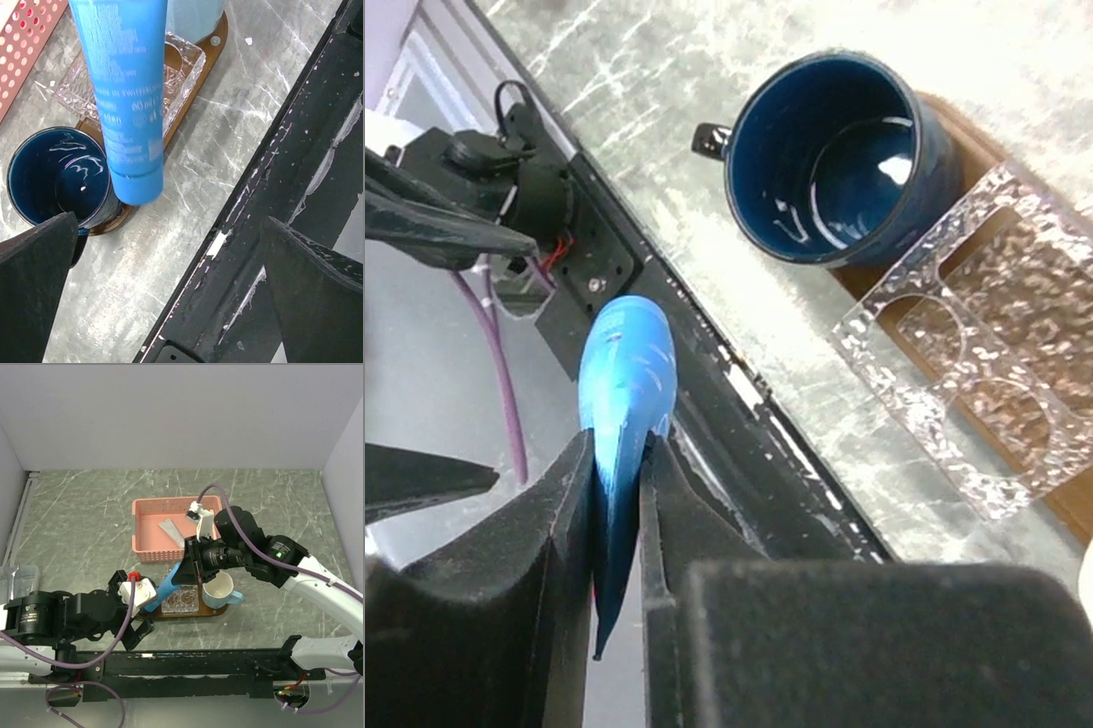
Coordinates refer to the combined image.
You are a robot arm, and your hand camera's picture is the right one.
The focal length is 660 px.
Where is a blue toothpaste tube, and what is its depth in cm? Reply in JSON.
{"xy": [624, 381], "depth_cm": 14.2}
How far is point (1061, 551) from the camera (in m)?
0.33
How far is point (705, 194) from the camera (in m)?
0.45
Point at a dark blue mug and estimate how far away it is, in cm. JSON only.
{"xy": [841, 152], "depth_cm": 35.1}
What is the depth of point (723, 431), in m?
0.45
